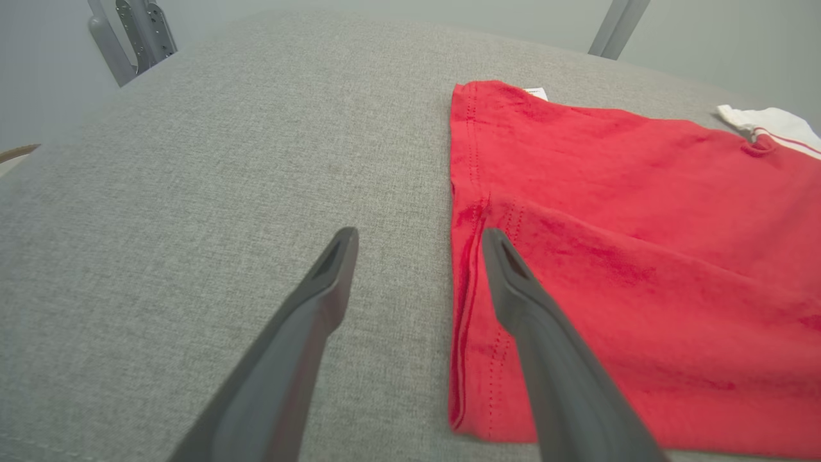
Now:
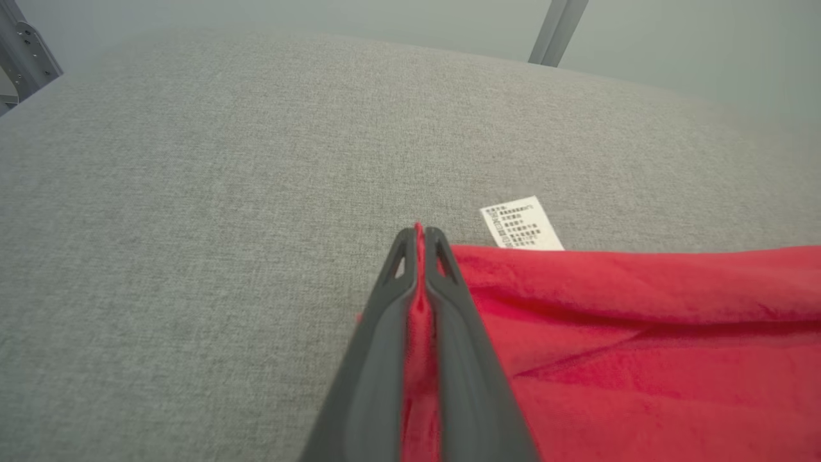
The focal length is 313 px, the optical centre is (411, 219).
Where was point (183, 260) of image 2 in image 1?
[330, 136]
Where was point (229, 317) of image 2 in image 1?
[362, 167]
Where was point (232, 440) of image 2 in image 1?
[368, 226]
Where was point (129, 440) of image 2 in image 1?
[304, 218]
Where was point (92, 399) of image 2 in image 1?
[279, 196]
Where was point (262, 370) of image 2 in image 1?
[385, 196]
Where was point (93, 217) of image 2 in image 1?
[266, 108]
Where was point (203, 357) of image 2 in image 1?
[347, 184]
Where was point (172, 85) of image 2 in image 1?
[304, 40]
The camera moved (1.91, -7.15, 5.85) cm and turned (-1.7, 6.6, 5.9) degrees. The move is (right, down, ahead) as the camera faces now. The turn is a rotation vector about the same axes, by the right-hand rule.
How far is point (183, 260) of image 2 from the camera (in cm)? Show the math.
Same point in image 1: (330, 136)
Lens distortion: small
With the camera's turn undone = (330, 136) rotated by (1.7, -6.6, -5.9) degrees = (280, 134)
Parallax in y = 134 - 260 = -126 px
Pixels from centre = 134 - 219 = -85 px
Depth = (focal length * move down - pixels from centre * move ahead) / parallax = (313 * (-7.15) - (-85) * 5.85) / (-126) = (-2237.95 - (-497.25)) / (-126) = -1740.7 / (-126) = 13.8 cm
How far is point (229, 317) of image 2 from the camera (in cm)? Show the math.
Same point in image 1: (362, 167)
Lens distortion: small
With the camera's turn undone = (362, 167) rotated by (1.7, -6.6, -5.9) degrees = (318, 163)
Parallax in y = 163 - 317 = -154 px
Pixels from centre = 163 - 219 = -56 px
Depth = (focal length * move down - pixels from centre * move ahead) / parallax = (313 * (-7.15) - (-56) * 5.85) / (-154) = (-2237.95 - (-327.6)) / (-154) = -1910.35 / (-154) = 12.4 cm
